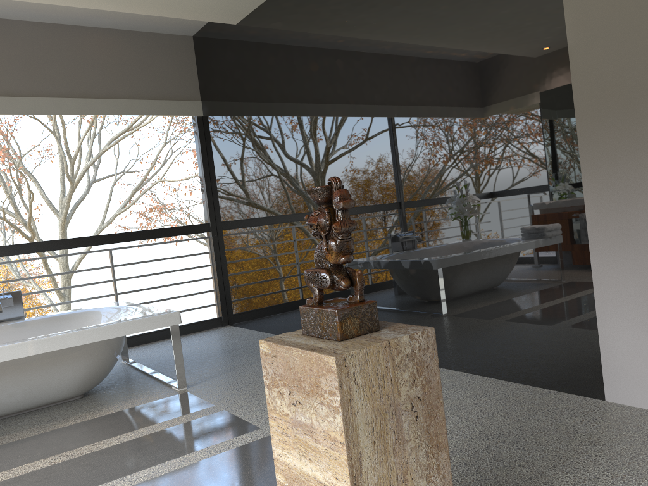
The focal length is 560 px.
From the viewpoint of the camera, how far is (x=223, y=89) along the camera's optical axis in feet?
17.4

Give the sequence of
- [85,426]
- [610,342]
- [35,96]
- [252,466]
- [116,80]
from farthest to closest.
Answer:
[116,80]
[35,96]
[85,426]
[610,342]
[252,466]

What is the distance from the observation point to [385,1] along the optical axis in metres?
3.41

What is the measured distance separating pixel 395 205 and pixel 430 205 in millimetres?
302

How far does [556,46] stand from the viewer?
255 centimetres

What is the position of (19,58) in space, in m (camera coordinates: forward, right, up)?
(4.83, -2.62, 1.54)

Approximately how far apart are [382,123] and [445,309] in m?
1.23

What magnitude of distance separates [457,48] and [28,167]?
5393mm

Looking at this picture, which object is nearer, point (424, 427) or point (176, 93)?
point (424, 427)

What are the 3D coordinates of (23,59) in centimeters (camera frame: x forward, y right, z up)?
(485, -260, 154)

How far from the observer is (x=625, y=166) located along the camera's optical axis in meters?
2.36

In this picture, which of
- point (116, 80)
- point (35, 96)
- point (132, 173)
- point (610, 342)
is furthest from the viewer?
point (132, 173)

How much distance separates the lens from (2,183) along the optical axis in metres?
14.5

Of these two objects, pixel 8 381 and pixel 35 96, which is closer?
pixel 8 381

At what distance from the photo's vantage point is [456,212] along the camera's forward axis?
3150mm

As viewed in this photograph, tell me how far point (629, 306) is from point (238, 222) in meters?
3.67

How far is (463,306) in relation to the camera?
10.5 feet

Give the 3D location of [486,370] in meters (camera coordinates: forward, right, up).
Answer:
(3.11, 0.90, -0.74)

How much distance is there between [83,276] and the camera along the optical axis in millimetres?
6502

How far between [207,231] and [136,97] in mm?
1464

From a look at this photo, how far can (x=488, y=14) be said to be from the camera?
2824 mm

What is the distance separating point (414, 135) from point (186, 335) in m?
3.34
